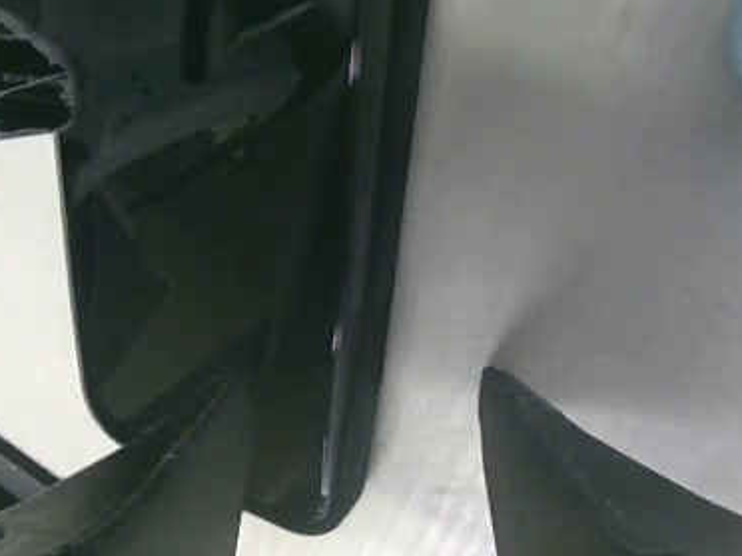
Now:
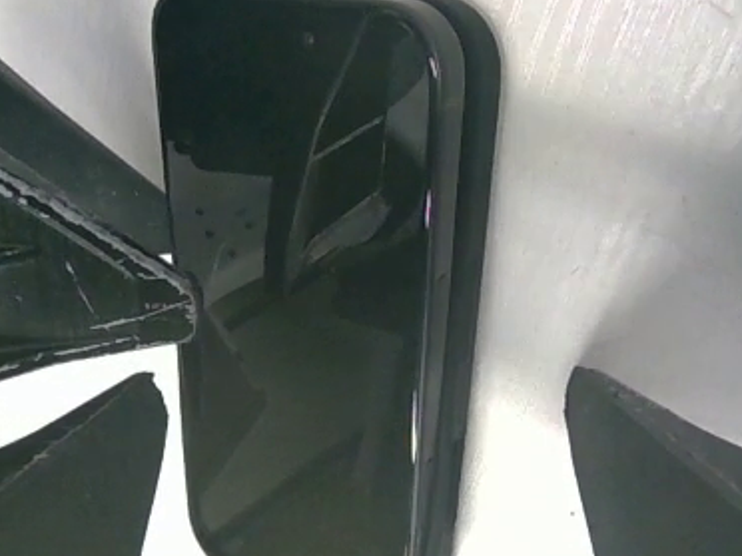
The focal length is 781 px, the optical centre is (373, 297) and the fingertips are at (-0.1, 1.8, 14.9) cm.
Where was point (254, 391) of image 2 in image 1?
[155, 279]
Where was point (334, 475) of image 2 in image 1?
[240, 368]
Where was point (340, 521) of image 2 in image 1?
[251, 401]
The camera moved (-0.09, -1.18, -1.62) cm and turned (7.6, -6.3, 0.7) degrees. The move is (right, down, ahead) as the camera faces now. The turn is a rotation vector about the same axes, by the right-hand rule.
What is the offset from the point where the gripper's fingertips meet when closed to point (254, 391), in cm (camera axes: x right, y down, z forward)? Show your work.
In image 1: (155, 279)
Lens distortion: small
Corrected for the turn = (155, 279) rotated by (-7.6, 6.3, -0.7) degrees = (245, 384)
Parallax in x = 245 − 254 = -9 px, too small to triangulate
Depth by eye ≈ 17.8 cm
Right of the camera = (x − centre x) × depth / focal length = (254 − 373) × 17.8 / 781 = -2.7 cm
Down from the camera = (y − centre y) × depth / focal length = (391 − 297) × 17.8 / 781 = 2.1 cm
Offset = (right, down, depth) − fingertips = (-2.7, 2.1, 17.8) − (-0.1, 1.8, 14.9) = (-2.6, 0.3, 2.9) cm
Would closing now pinch that exact spot? no
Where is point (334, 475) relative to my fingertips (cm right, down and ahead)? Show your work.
In image 1: (240, 368)
Lens distortion: small
Corrected for the turn = (240, 368) rotated by (-7.6, 6.3, -0.7) degrees = (327, 474)
Parallax in x = 327 − 334 = -7 px, too small to triangulate
Depth by eye ≈ 17.3 cm
Right of the camera = (x − centre x) × depth / focal length = (334 − 373) × 17.3 / 781 = -0.9 cm
Down from the camera = (y − centre y) × depth / focal length = (475 − 297) × 17.3 / 781 = 3.9 cm
Offset = (right, down, depth) − fingertips = (-0.9, 3.9, 17.3) − (-0.1, 1.8, 14.9) = (-0.8, 2.1, 2.4) cm
Would closing now pinch that exact spot? no
